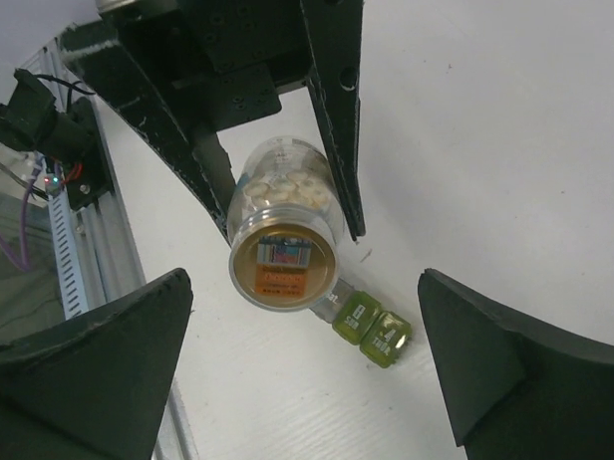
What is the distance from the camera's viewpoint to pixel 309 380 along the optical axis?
0.346 m

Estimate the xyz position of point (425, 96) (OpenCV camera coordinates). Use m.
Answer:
(0.122, -0.138, 0.398)

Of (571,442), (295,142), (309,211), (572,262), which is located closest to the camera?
(571,442)

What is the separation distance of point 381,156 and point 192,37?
269mm

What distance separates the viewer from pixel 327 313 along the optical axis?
0.337 meters

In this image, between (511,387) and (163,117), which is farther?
(163,117)

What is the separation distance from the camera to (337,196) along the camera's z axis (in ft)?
0.564

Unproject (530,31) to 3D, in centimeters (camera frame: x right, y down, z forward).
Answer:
(22.2, -19.7, 37.9)

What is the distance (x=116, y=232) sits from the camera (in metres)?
0.499

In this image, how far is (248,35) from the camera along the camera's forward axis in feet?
0.485

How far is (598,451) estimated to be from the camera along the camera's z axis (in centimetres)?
6.1

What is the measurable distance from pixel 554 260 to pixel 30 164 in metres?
0.718

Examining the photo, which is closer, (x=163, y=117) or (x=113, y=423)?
(x=113, y=423)

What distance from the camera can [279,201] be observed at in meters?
0.144

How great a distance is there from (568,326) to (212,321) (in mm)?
317

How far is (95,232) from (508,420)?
541mm

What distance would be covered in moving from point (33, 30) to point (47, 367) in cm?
87.4

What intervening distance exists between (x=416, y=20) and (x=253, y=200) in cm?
38.8

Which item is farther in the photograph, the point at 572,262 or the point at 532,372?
the point at 572,262

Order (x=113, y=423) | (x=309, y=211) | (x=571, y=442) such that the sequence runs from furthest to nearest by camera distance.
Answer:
(x=309, y=211) > (x=113, y=423) > (x=571, y=442)

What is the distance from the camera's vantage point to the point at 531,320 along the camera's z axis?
0.094 meters

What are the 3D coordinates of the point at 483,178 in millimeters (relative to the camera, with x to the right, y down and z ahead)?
(160, -46, 348)

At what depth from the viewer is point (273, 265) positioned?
13.8 centimetres
